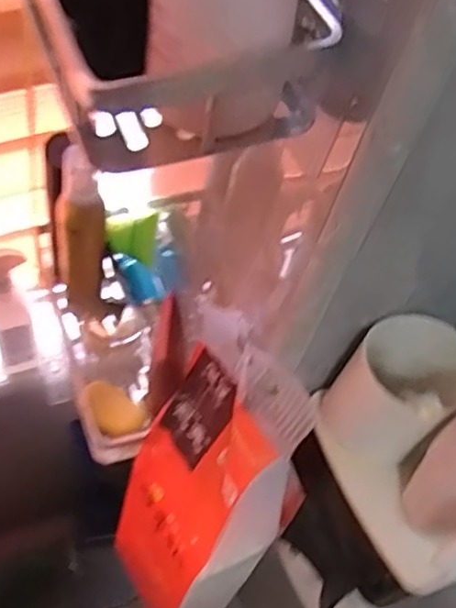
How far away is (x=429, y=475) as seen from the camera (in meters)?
0.458

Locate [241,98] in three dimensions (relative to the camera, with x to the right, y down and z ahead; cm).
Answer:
(0.4, -10.1, 35.0)

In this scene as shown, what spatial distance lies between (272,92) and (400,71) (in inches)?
2.65

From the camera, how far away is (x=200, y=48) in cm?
32.5

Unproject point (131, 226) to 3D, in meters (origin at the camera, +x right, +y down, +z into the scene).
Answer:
(-0.109, -0.081, 0.700)

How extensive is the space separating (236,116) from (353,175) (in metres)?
0.069

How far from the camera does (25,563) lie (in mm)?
1179

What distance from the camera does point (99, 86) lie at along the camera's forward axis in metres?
0.300

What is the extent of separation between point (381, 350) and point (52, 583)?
0.991 meters

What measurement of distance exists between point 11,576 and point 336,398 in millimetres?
978

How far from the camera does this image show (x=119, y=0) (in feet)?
1.155

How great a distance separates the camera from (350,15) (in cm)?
33.7

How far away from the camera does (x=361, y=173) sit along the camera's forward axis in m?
0.357

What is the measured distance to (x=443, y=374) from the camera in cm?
51.1

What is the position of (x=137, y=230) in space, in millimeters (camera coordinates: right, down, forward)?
(-102, -75, 692)

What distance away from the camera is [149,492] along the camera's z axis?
634 millimetres
